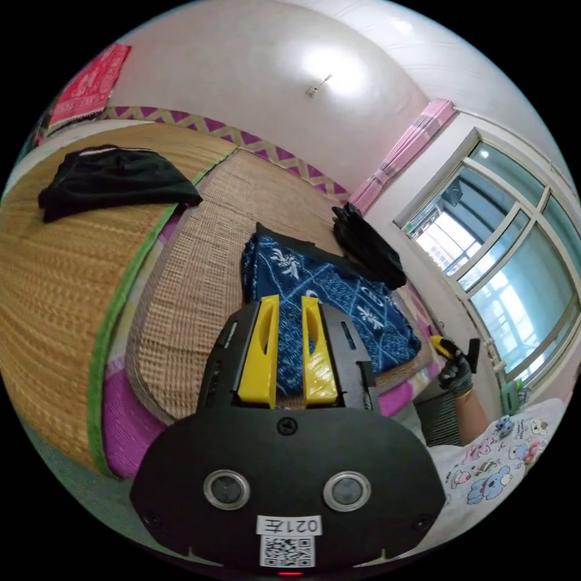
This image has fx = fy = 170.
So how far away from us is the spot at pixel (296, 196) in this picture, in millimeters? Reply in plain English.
The spot at pixel (296, 196) lies at roughly 961 mm from the camera.
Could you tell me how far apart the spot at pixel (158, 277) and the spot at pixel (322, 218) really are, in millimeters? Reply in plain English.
The spot at pixel (158, 277) and the spot at pixel (322, 218) sit about 927 mm from each other.
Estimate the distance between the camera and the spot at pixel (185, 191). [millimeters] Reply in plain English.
From where the picture was taken, the spot at pixel (185, 191) is about 311 mm away.
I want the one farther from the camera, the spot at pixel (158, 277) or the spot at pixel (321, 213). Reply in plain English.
For the spot at pixel (158, 277) versus the spot at pixel (321, 213), the deeper object is the spot at pixel (321, 213).
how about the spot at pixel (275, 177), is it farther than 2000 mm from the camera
No.
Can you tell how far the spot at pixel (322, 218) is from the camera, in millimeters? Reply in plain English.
The depth of the spot at pixel (322, 218) is 937 mm.
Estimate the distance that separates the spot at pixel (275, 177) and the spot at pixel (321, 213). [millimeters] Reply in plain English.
The actual distance between the spot at pixel (275, 177) and the spot at pixel (321, 213) is close to 475 mm.
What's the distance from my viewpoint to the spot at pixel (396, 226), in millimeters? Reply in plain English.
The spot at pixel (396, 226) has a depth from the camera of 1631 mm.
